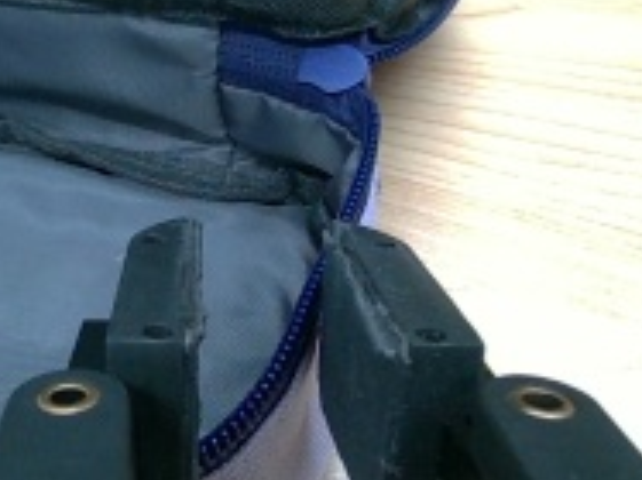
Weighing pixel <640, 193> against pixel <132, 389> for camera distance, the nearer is pixel <132, 389>.
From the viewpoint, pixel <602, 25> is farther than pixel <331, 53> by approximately 1.8 inches.
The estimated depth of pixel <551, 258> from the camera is 6.6 inches.
